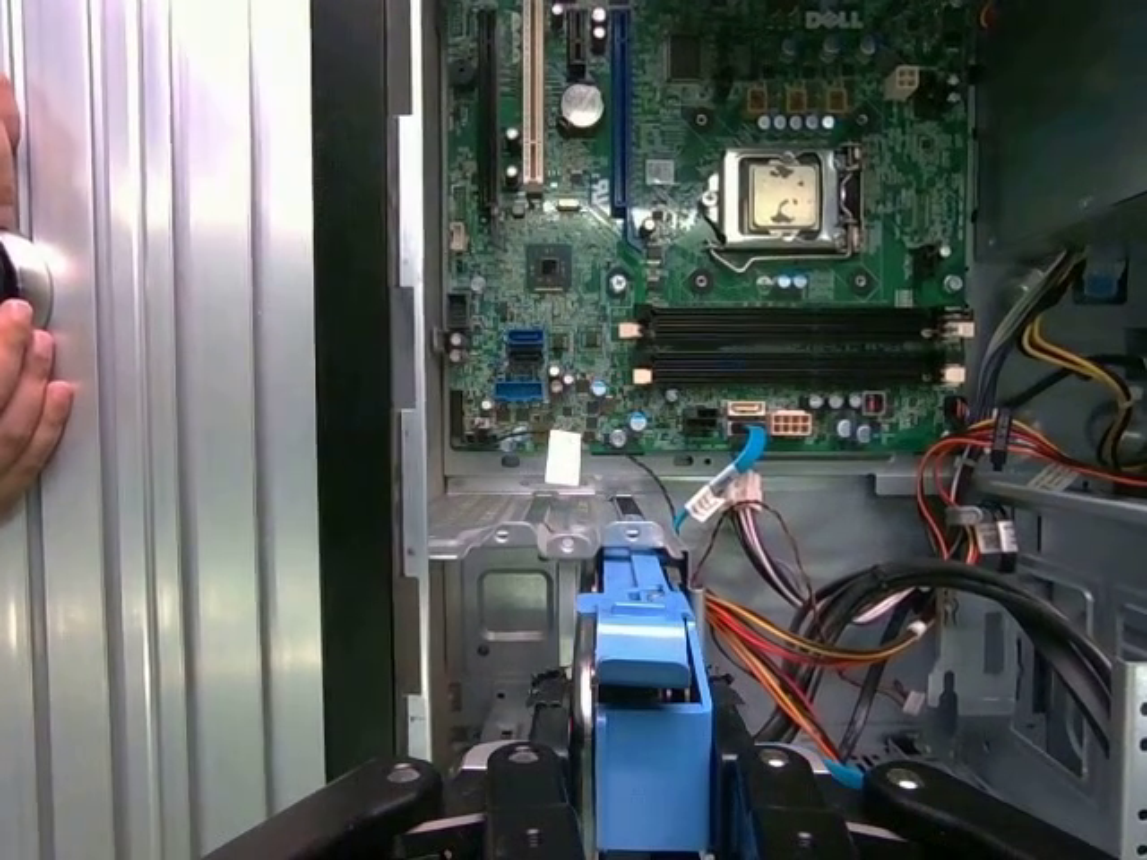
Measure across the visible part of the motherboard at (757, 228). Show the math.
Real size: about 24.6 cm
Endpoints: (445, 228), (966, 228)
Size in the image = 966 - 445 = 521 px
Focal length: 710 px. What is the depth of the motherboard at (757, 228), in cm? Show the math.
Depth = focal length * real size / size in the image = 710 * 24.6 / 521 = 33.5 cm
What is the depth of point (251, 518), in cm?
35.7
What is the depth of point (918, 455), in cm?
34.1
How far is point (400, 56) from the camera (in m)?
0.180
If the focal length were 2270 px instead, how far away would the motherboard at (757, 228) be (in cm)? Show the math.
Depth = focal length * real size / size in the image = 2270 * 24.6 / 521 = 107.2 cm
